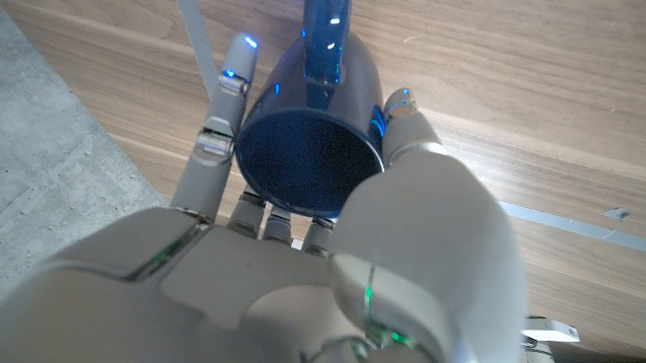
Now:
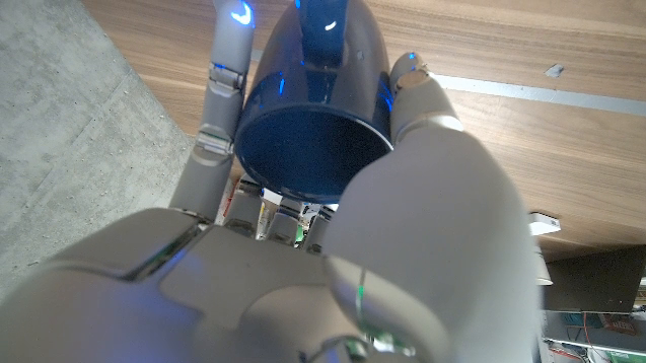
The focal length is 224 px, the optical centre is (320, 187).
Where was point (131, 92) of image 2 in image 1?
[95, 152]
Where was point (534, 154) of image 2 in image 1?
[569, 279]
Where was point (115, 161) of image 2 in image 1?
[53, 236]
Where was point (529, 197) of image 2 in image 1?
[553, 312]
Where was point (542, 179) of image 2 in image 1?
[571, 301]
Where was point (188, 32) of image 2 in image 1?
[171, 105]
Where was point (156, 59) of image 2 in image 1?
[131, 123]
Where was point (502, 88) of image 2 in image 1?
[546, 217]
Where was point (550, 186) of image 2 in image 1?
[580, 307]
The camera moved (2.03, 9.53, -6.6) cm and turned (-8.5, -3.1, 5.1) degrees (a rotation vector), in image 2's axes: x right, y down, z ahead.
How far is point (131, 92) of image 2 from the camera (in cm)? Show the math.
Match in image 1: (95, 152)
Lens distortion: small, but non-square pixels can throw off triangulation
Depth ≈ 43.3 cm
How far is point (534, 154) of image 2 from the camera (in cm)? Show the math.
Match in image 1: (569, 279)
Lens distortion: small, but non-square pixels can throw off triangulation
Depth ≈ 38.7 cm
